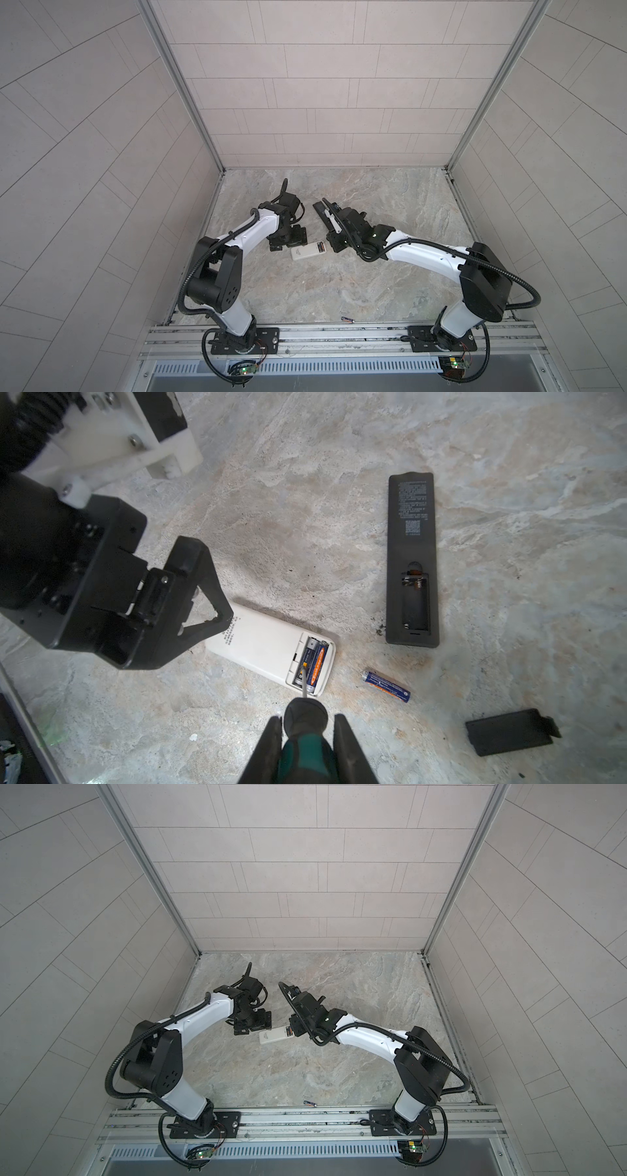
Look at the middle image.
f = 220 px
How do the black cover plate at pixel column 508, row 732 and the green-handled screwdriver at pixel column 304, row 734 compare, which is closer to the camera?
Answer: Out of the black cover plate at pixel column 508, row 732 and the green-handled screwdriver at pixel column 304, row 734, closest to the camera is the green-handled screwdriver.
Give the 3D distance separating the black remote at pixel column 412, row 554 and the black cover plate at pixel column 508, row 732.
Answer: Taking depth into account, the black remote at pixel column 412, row 554 and the black cover plate at pixel column 508, row 732 are 15.6 cm apart.
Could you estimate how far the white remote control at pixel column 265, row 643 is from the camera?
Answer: Measured from the camera, the white remote control at pixel column 265, row 643 is 22.1 cm away.
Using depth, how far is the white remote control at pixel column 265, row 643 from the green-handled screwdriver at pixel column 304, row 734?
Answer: A straight line from the white remote control at pixel column 265, row 643 to the green-handled screwdriver at pixel column 304, row 734 would be 14.9 cm long.
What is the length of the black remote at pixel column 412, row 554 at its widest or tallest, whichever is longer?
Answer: From one end to the other, the black remote at pixel column 412, row 554 is roughly 17.7 cm.
